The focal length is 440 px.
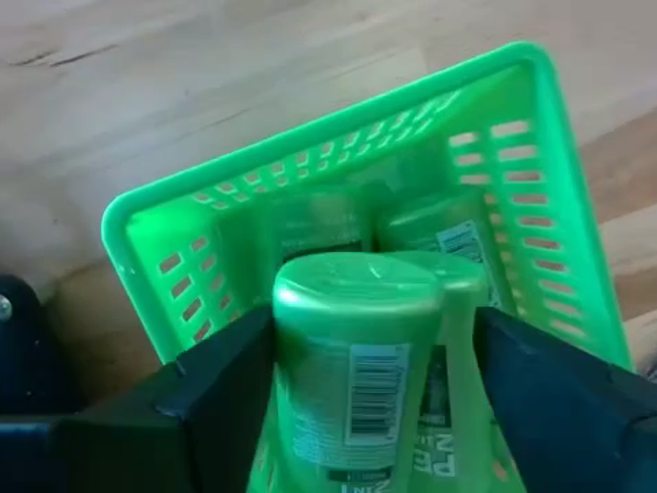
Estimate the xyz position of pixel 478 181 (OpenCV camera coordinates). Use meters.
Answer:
(0.054, -0.024, 0.160)

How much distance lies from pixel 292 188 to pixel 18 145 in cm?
9.6

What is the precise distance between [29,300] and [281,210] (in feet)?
0.31

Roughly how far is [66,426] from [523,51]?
120 mm

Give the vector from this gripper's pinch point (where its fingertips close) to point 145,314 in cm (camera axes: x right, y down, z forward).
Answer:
(-6.0, -0.2, 0.9)

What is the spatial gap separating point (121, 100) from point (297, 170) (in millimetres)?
68

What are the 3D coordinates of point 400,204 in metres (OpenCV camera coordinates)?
(0.026, -0.015, 0.161)

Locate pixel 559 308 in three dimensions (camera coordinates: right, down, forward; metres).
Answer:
(0.076, 0.020, 0.144)

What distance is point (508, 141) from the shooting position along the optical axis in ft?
0.44

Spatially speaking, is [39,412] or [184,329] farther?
[39,412]

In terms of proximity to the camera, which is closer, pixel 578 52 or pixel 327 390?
pixel 327 390

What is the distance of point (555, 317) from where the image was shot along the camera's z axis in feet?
0.49

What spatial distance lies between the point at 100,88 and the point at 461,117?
125 mm

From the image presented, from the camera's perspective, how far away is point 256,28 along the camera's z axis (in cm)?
15.6

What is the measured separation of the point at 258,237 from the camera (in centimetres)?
17.4

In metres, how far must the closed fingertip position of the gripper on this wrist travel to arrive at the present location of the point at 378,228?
0.05

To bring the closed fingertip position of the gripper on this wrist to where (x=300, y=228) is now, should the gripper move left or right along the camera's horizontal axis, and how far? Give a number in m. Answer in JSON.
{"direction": "left", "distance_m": 0.020}

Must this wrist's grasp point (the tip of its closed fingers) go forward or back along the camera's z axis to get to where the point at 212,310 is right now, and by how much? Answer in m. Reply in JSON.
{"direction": "forward", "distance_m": 0.048}

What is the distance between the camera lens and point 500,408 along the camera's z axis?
0.285 ft

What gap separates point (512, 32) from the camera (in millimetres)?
168

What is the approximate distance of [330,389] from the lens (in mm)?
88

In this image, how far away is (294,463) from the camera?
0.10 m

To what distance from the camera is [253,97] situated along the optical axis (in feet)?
0.53

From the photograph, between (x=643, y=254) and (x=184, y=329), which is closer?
(x=184, y=329)

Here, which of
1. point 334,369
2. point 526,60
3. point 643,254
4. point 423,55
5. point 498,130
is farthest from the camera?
point 643,254

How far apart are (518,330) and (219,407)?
5.6 centimetres

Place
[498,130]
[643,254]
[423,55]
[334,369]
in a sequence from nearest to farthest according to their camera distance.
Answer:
[334,369]
[498,130]
[423,55]
[643,254]
